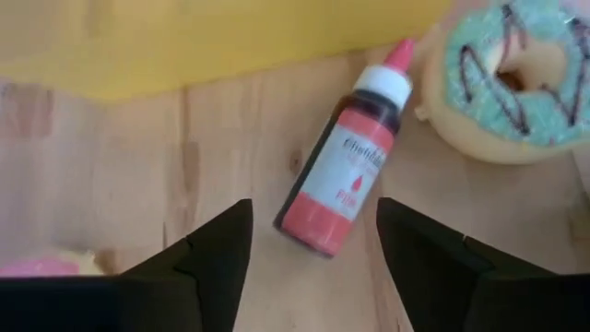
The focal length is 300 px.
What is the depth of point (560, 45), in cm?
13.6
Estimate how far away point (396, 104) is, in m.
0.14
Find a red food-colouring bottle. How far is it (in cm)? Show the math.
Position in the image: (346, 180)
Edges: (327, 126), (385, 157)
Size in the image = √((385 − 327)² + (157 − 126)²) = 66 px
Actual size ≈ 3.1 cm
Depth = focal length × actual size ÷ size in the image = 300 × 3.1 ÷ 66 = 14.1 cm
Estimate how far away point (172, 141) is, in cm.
19.0
